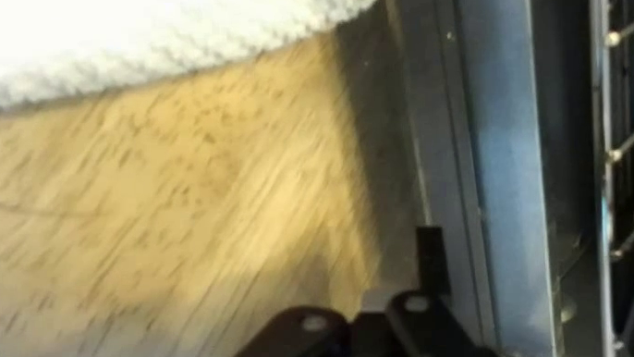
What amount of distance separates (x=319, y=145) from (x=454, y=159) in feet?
0.137

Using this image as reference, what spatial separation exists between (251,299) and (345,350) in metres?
0.069

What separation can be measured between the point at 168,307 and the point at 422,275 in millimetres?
62

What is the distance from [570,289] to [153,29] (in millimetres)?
196

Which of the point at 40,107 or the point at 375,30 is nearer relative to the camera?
the point at 40,107

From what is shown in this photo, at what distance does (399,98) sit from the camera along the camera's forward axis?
21.6 centimetres

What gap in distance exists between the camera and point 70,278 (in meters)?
0.146

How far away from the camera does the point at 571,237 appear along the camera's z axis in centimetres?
26.7

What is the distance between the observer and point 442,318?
11.9 centimetres

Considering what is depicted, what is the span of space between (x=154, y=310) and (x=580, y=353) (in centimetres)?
15.1

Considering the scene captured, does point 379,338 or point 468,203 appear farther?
point 468,203

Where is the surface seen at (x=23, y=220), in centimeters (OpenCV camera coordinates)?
(-5.5, 0.8, 13.8)

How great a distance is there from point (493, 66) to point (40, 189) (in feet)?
0.401

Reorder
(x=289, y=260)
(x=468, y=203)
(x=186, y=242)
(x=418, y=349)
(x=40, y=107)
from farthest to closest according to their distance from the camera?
(x=468, y=203)
(x=289, y=260)
(x=186, y=242)
(x=40, y=107)
(x=418, y=349)

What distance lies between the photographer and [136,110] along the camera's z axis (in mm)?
152

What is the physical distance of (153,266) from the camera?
0.160 meters

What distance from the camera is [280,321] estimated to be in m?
0.120

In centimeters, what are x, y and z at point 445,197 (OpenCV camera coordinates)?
(4.0, 0.6, 20.8)

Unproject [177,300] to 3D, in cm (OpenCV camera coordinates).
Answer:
(-3.2, 2.9, 16.6)

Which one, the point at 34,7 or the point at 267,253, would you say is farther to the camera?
the point at 267,253

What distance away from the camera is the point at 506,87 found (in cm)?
19.4

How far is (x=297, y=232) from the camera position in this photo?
0.191 m

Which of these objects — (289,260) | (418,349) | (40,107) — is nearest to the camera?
(418,349)
